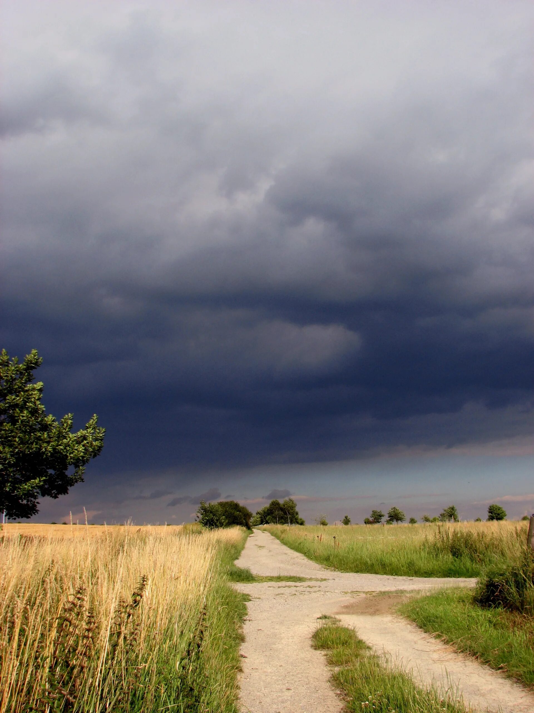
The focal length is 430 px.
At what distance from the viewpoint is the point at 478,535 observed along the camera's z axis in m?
17.6

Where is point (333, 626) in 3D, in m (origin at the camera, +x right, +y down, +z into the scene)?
(1.27, 5.15, 8.27)

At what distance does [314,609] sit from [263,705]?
5.70 m

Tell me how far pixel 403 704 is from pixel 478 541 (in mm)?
14933

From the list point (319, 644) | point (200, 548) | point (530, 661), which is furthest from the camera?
point (200, 548)

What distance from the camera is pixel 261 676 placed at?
20.8 feet

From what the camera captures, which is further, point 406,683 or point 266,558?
point 266,558

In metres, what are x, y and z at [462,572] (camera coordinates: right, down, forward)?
(7.38, 8.16, 16.34)

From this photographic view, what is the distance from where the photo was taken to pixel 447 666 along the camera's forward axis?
6.16 metres

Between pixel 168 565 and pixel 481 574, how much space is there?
6.92 metres

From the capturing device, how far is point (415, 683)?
525 centimetres

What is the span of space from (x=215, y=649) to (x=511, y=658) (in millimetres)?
4141

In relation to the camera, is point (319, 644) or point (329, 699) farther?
point (319, 644)

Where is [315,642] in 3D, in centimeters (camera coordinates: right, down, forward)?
(84, 496, 750)

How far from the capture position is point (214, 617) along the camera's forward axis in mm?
7504

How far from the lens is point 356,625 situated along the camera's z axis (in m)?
8.55

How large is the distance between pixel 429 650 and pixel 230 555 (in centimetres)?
1883

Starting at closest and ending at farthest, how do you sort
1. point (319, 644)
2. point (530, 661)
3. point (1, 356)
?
point (530, 661)
point (319, 644)
point (1, 356)

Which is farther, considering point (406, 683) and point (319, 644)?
point (319, 644)

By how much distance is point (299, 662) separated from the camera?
6781 millimetres

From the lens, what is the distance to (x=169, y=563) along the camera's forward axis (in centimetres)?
693

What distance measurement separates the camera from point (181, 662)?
488cm

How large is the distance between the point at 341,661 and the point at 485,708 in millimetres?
2140
